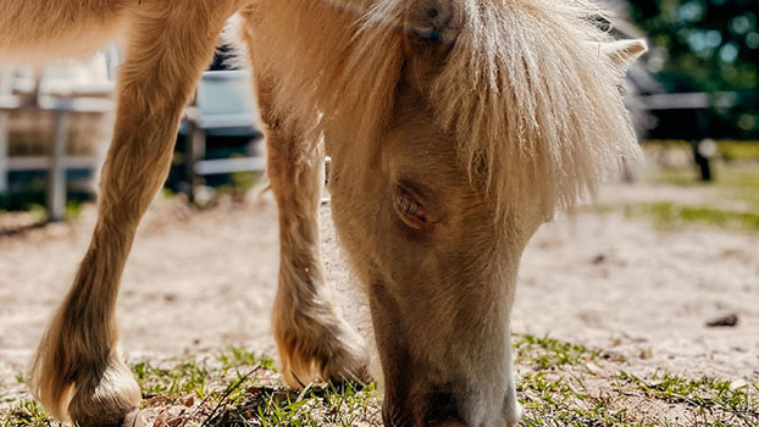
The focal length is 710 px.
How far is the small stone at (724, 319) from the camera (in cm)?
336.9
